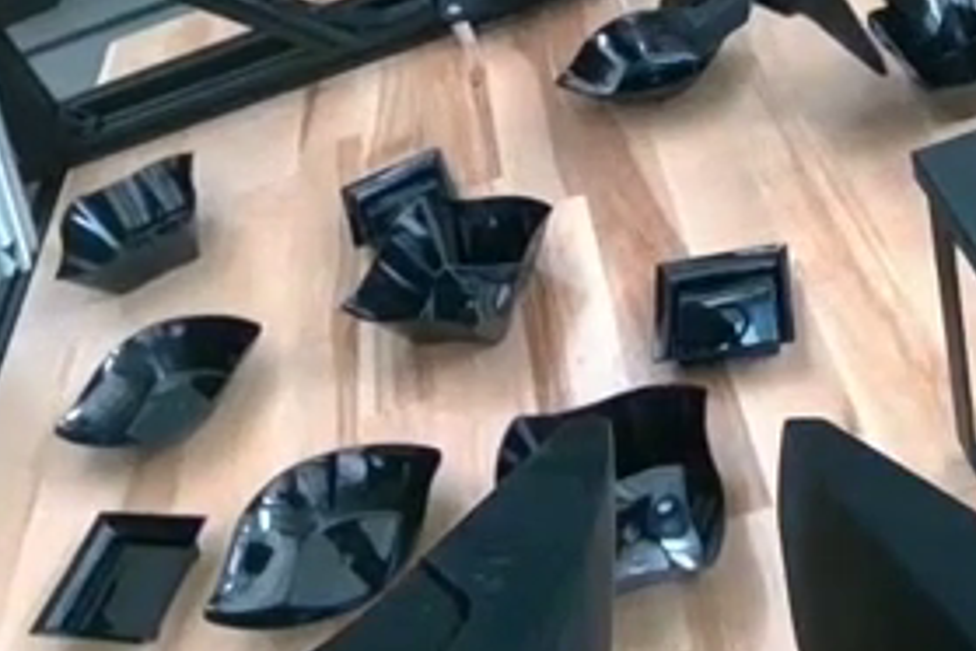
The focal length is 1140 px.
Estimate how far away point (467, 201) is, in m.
0.597
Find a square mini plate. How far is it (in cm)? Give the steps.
Pixel: (117, 586)
Edges: (91, 638), (156, 514)
Span in pixels = √((156 - 91)² + (638 - 514)²) = 140 px
Actual span ≈ 5.8 cm
Distance = focal length · actual span / span in pixels = 1140 · 5.8 / 140 = 47.2 cm
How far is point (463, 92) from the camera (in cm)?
72.6
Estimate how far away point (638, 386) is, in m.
0.504
